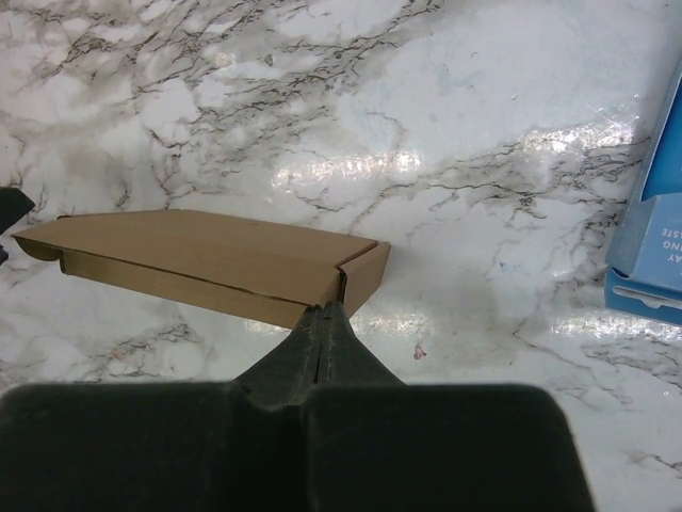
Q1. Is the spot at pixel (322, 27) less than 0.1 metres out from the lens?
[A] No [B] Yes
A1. [A] No

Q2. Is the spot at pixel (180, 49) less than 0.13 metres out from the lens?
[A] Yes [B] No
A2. [B] No

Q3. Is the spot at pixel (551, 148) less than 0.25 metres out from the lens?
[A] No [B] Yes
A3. [B] Yes

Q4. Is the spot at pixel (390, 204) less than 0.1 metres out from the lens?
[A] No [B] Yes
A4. [A] No

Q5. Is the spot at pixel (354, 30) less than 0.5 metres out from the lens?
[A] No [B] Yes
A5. [B] Yes

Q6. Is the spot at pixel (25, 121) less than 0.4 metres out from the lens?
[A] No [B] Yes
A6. [B] Yes

